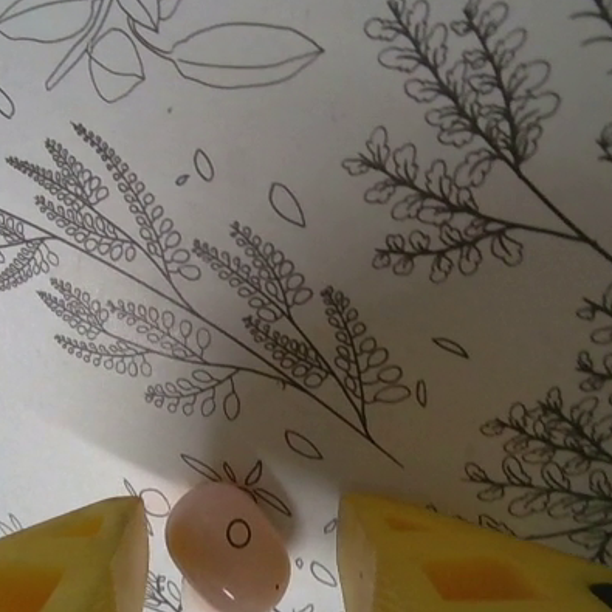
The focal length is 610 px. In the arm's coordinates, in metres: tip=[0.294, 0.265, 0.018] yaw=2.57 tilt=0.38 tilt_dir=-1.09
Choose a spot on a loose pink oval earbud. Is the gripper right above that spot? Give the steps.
Loose pink oval earbud: pixel (228, 547)
Spot straight below the gripper: (243, 522)
Offset right in the image ~ -0.001 m
Offset up in the image ~ -0.003 m
Image right, in the arm's axes = (cos(yaw), sin(yaw)) = (cos(2.57), sin(2.57)) = (-0.841, 0.541)
Image up, in the arm's axes = (-sin(yaw), cos(yaw)) = (-0.541, -0.841)
Move = offset right * image right + offset up * image up = -0.001 * (-0.841, 0.541) + (-0.003) * (-0.541, -0.841) = (0.002, 0.002) m
Goal = tip + move = (0.294, 0.265) + (0.002, 0.002) = (0.296, 0.267) m
Distance to move = sqrt(0.002**2 + 0.002**2) = 0.003 m
Lined up (within 0.02 m)? 0.003 < 0.02, so yes
